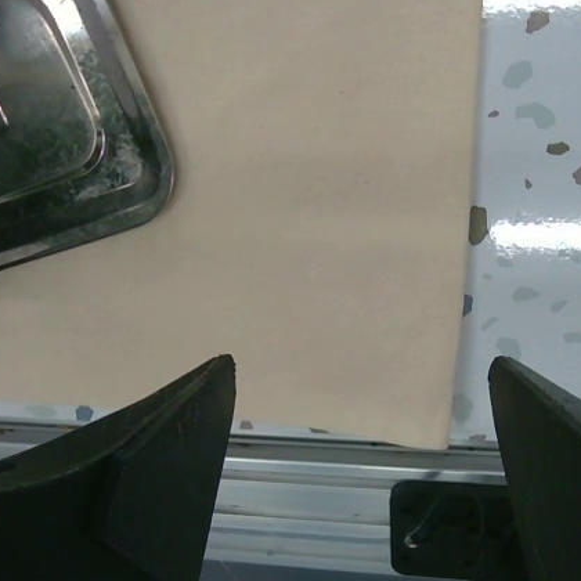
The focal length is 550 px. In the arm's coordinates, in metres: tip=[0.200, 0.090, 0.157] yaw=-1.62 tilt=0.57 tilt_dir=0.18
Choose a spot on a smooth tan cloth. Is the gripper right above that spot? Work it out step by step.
Smooth tan cloth: pixel (310, 86)
Where the gripper would land: (404, 249)
Error right in the picture ≈ -0.047 m
Error up in the picture ≈ 0.081 m
Picture right, in the arm's axes = (cos(yaw), sin(yaw)) = (cos(-1.62), sin(-1.62)) = (-0.049, -0.999)
Picture up, in the arm's axes = (-sin(yaw), cos(yaw)) = (0.999, -0.049)
Move = error right * picture right + error up * picture up = -0.047 * (-0.049, -0.999) + 0.081 * (0.999, -0.049) = (0.083, 0.043) m
Target = tip + move = (0.200, 0.090) + (0.083, 0.043) = (0.283, 0.133) m
Distance to move = sqrt(0.083^2 + 0.043^2) = 0.093 m
Lined up (within 0.02 m)? 0.093 >= 0.02, so no
